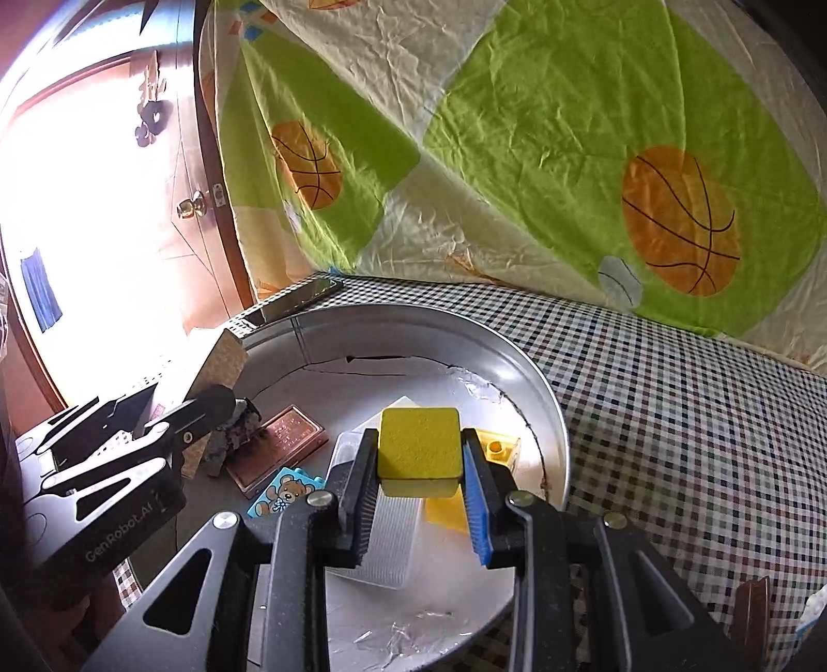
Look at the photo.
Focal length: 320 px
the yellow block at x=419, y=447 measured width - 2.8 cm
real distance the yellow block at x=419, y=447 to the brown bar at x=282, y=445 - 13.3 cm
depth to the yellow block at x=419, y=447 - 10.5 cm
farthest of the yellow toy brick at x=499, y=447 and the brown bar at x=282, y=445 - The brown bar
